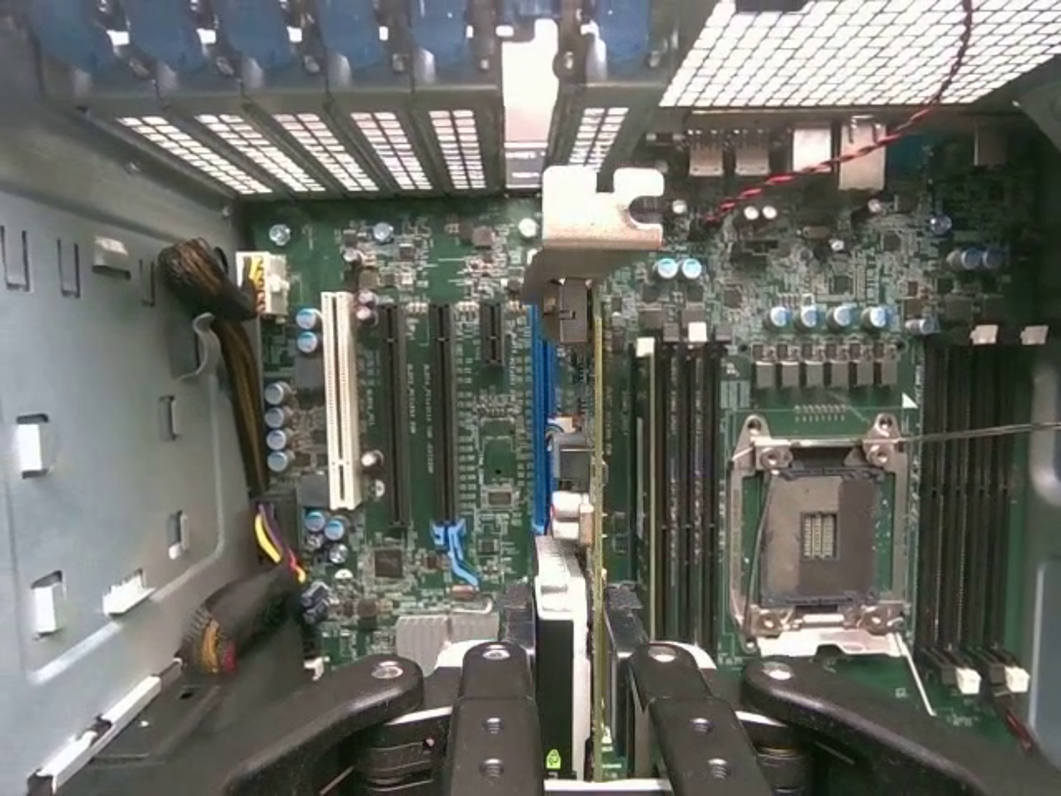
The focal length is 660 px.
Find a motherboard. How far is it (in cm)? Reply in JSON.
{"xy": [789, 360], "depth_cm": 26.8}
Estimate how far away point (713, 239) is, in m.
0.266
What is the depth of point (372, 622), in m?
0.274
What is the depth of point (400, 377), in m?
0.260
